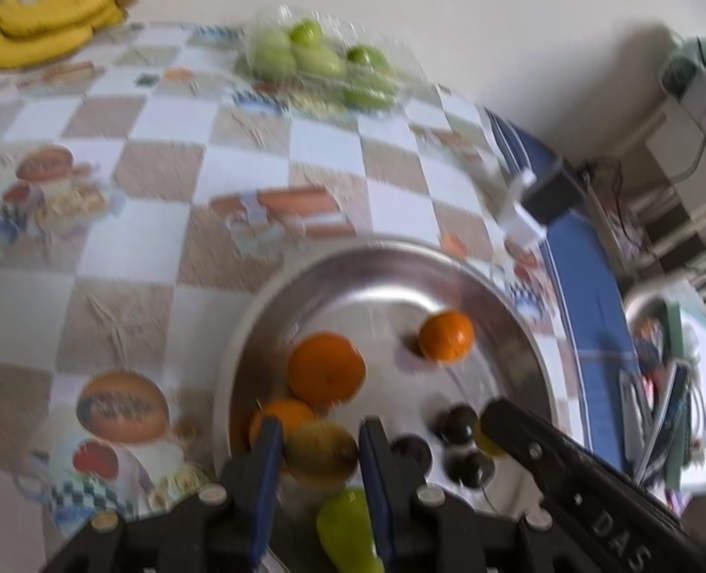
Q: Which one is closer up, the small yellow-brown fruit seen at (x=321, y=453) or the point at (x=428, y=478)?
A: small yellow-brown fruit seen at (x=321, y=453)
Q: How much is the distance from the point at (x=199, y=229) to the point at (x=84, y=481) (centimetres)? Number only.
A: 16.7
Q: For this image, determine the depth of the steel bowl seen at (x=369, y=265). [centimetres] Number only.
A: 23.1
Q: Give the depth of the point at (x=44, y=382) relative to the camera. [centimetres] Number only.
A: 13.7
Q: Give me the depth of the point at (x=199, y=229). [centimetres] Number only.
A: 21.7
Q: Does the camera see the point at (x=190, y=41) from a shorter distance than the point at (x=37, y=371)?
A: No.
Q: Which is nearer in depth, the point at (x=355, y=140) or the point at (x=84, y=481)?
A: point at (x=84, y=481)
